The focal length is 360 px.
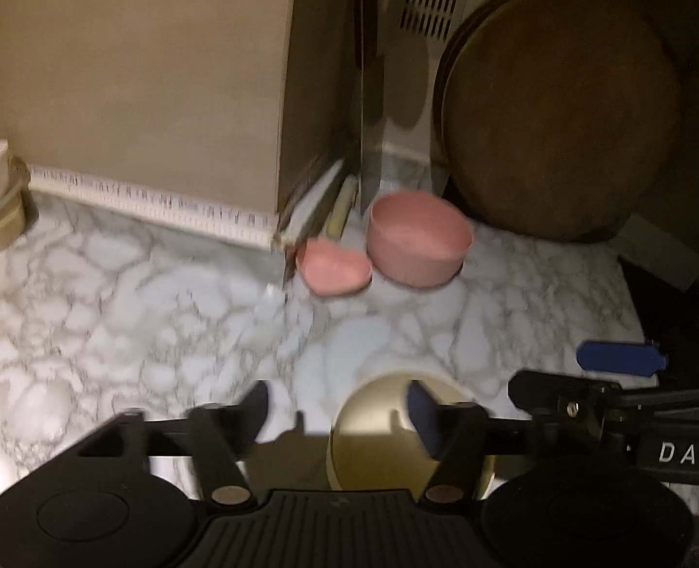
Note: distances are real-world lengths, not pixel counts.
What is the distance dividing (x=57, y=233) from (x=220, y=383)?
0.314 m

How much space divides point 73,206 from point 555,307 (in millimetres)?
593

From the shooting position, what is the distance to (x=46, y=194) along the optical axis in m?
0.332

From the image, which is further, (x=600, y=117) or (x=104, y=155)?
(x=600, y=117)

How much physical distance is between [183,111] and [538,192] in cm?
42.0

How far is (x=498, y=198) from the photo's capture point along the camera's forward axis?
0.438 meters

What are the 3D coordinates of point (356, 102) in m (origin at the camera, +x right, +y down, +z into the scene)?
(0.010, -0.228, 0.420)

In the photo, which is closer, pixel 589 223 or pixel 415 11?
pixel 415 11

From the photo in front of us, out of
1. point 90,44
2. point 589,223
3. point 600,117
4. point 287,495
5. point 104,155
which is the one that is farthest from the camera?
point 589,223

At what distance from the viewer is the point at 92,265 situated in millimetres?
326

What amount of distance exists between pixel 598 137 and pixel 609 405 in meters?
0.352

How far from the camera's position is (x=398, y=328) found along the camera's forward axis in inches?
13.28

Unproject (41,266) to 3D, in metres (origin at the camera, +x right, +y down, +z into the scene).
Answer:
(-0.355, -0.025, 0.311)

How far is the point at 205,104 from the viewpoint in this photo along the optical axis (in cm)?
23.9

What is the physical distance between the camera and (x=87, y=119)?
0.869 ft

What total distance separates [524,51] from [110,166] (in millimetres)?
442

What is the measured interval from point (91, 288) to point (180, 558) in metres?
0.358

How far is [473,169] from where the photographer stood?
408 mm

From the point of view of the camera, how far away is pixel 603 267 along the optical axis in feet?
1.604

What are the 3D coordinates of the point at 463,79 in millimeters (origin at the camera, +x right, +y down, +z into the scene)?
(119, -212, 323)

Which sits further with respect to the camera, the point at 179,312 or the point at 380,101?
the point at 380,101

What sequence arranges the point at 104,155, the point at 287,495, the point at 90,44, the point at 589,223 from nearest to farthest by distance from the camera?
the point at 287,495, the point at 90,44, the point at 104,155, the point at 589,223

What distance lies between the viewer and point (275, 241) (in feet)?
1.012
